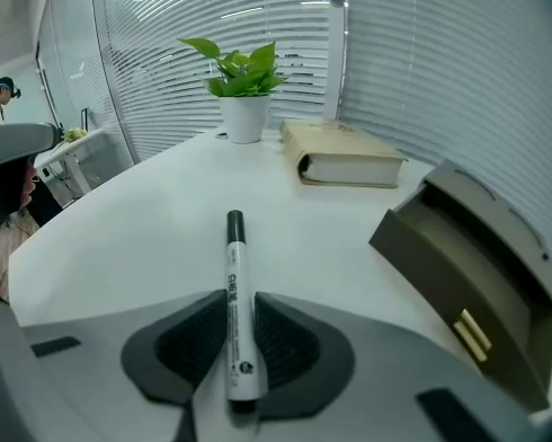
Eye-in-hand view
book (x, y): [343, 166]
